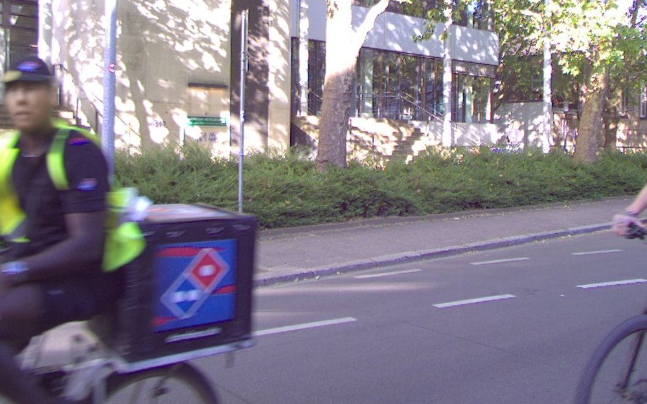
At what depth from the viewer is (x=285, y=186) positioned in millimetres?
10505

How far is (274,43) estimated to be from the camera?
19.2m

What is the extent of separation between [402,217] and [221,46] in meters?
8.95

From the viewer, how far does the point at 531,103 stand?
4289 centimetres

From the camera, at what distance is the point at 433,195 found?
12.6m

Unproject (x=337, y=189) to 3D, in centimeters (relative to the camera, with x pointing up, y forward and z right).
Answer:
(21, 1082, 24)

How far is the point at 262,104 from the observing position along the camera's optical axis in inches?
754

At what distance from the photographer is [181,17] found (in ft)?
56.5

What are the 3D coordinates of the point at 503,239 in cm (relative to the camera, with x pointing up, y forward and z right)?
(-57, 1030, 288)

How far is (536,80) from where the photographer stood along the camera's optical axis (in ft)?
127

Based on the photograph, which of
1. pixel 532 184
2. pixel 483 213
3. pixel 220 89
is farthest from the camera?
pixel 220 89

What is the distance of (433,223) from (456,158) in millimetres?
3602

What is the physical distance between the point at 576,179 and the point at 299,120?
8975 millimetres

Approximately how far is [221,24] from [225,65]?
111cm

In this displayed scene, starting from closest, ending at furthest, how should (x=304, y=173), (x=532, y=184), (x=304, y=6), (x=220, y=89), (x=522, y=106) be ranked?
1. (x=304, y=173)
2. (x=532, y=184)
3. (x=220, y=89)
4. (x=304, y=6)
5. (x=522, y=106)

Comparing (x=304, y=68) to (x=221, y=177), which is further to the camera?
(x=304, y=68)

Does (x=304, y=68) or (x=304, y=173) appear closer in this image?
(x=304, y=173)

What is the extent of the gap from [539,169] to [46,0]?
12.9 meters

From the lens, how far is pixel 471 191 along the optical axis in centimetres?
1301

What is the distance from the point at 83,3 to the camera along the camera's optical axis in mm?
16215

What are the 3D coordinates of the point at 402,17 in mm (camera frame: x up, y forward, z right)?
(8276, 29279, 3707)

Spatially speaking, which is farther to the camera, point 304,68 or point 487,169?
point 304,68

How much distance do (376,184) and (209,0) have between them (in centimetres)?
913
